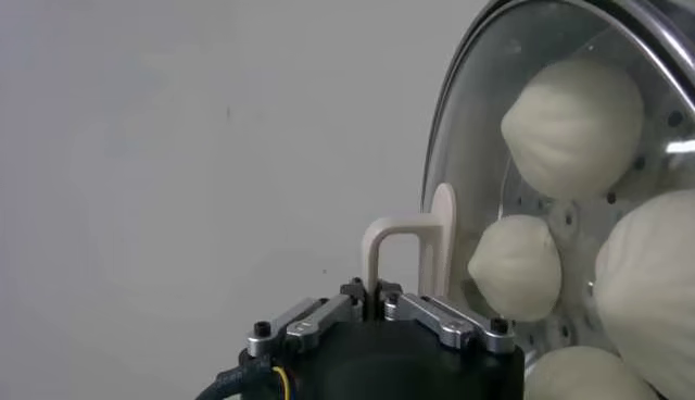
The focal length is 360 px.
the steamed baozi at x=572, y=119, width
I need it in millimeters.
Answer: 67
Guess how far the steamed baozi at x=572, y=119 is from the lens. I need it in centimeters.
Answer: 17.9
